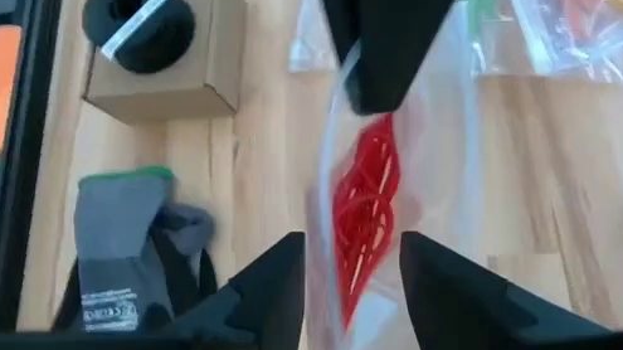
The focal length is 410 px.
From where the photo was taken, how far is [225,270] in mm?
297

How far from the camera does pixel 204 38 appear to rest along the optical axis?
29.5 cm

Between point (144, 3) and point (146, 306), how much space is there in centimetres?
20.9

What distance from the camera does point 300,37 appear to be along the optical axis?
335 millimetres

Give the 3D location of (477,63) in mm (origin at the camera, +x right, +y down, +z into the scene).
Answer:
(118, -79, 288)

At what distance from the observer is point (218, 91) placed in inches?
11.67

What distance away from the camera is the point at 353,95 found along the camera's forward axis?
119mm

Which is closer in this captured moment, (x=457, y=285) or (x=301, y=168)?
(x=457, y=285)

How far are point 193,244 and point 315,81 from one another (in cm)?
15.4

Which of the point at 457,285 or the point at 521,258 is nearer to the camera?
the point at 457,285

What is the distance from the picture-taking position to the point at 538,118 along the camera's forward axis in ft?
0.90

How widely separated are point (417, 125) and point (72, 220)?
0.29 m

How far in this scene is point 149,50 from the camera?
28.1cm

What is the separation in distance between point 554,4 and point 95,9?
1.043 feet

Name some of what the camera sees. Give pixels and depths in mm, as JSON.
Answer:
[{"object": "cardboard box", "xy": [179, 93], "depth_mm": 295}]

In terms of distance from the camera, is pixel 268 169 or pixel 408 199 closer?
pixel 408 199

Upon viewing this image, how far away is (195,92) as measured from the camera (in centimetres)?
29.3

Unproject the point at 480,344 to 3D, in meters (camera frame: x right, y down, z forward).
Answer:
(0.027, 0.027, 0.064)
